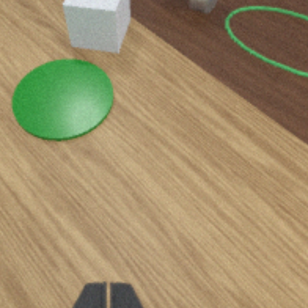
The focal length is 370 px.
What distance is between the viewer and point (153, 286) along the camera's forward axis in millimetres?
239

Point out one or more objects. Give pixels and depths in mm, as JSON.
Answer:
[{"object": "cube", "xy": [98, 11], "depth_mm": 311}, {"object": "coaster", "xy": [63, 99], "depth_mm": 312}]

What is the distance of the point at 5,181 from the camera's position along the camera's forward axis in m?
0.27

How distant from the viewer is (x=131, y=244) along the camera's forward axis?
253mm

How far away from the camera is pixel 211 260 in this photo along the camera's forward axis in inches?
9.86
